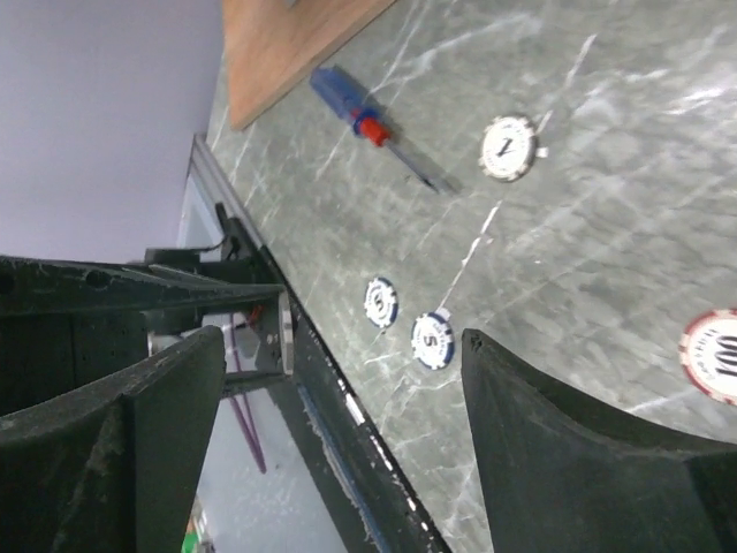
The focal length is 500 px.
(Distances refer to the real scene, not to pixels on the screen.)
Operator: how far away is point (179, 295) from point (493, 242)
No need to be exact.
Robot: 19 centimetres.
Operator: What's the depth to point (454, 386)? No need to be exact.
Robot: 34 centimetres.
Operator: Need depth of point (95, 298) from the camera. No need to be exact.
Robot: 20 centimetres.
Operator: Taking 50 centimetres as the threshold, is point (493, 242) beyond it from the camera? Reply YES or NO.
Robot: NO.
